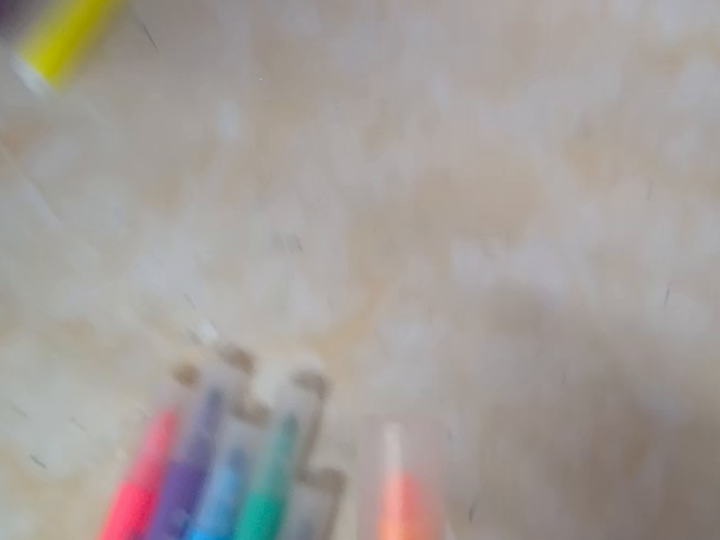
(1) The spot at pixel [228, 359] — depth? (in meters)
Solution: Estimated at 0.217 m.
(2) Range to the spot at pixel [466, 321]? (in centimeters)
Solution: It's 20.3 cm away.
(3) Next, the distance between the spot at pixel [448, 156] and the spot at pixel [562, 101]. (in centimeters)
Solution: I'd say 5.3 cm.
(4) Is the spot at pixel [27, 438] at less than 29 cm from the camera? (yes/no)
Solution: yes
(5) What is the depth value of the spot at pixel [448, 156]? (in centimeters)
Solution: 23.1 cm.
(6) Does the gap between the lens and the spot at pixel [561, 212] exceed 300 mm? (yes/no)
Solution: no
